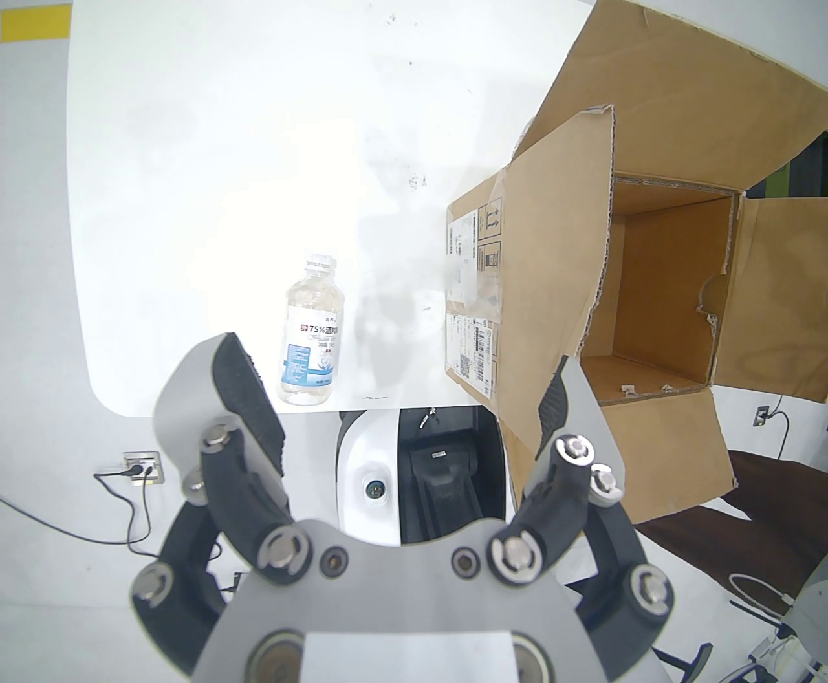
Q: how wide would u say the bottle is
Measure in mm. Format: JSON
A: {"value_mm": 69}
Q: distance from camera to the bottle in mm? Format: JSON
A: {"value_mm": 353}
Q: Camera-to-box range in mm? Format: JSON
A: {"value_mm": 443}
